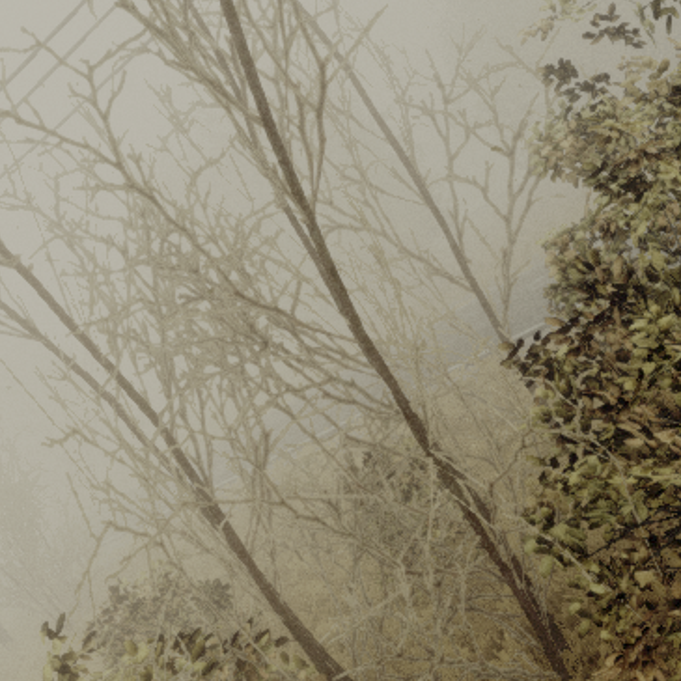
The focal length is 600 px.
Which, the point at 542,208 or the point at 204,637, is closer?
the point at 204,637

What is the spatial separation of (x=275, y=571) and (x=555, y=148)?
5.77 m

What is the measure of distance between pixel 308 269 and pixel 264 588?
107ft

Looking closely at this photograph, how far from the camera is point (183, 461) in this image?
20.0 feet

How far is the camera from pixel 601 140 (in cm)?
392

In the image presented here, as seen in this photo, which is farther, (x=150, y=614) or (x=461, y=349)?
(x=461, y=349)

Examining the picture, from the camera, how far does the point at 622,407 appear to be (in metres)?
4.63

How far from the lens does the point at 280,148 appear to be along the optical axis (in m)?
3.91

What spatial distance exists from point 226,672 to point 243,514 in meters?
12.6

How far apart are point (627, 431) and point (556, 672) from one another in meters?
2.78

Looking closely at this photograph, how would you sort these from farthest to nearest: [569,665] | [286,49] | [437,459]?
[569,665] → [437,459] → [286,49]

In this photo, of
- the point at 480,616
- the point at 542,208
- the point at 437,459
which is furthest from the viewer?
the point at 542,208

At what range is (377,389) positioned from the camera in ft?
66.6

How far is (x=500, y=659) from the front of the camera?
6.80m

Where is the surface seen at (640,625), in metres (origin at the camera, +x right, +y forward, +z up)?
(2.76, 5.75, -2.61)

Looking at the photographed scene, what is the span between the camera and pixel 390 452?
640 cm

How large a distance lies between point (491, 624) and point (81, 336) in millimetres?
5715

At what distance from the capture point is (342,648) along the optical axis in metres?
9.47

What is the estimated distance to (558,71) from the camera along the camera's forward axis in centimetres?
630

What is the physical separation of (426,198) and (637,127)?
5981mm

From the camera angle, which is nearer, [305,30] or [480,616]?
[305,30]
